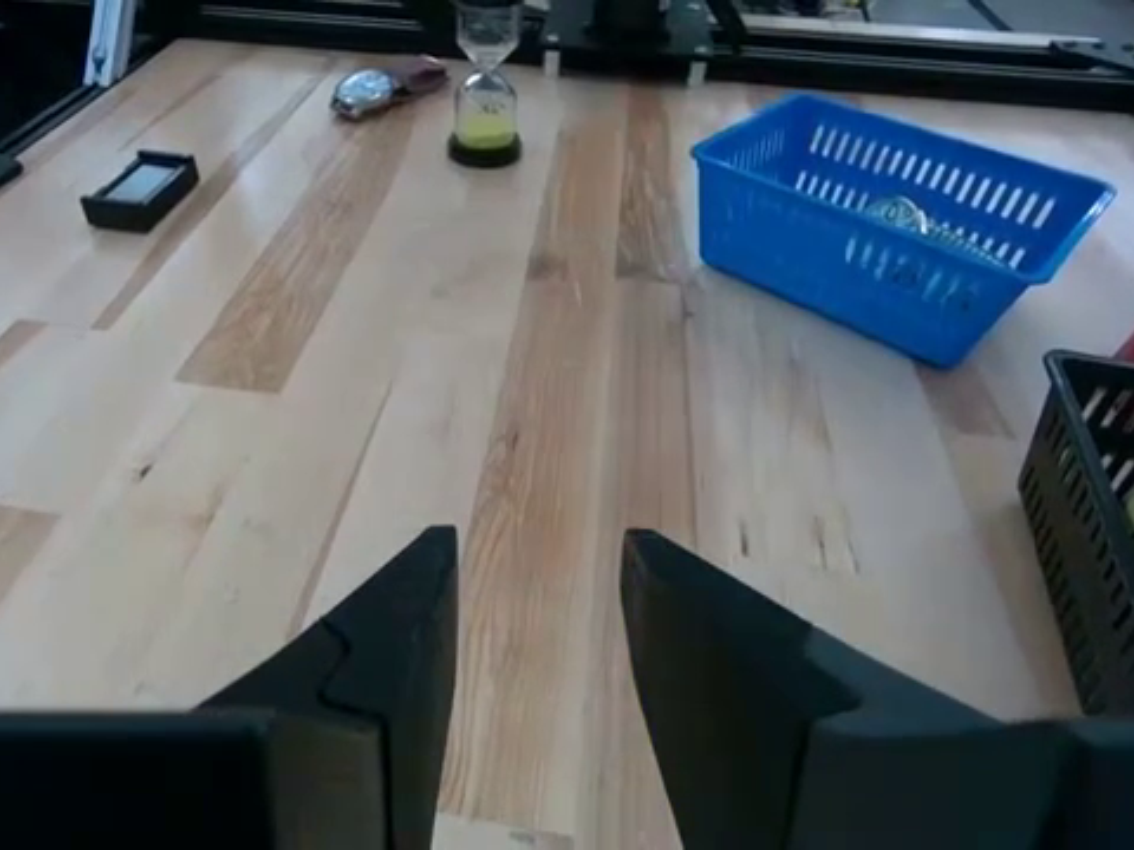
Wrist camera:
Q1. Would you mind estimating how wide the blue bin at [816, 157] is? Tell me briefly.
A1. My estimate is 5.6 inches.

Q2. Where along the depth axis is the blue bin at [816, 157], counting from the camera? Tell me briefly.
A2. It's about 16.2 inches away.

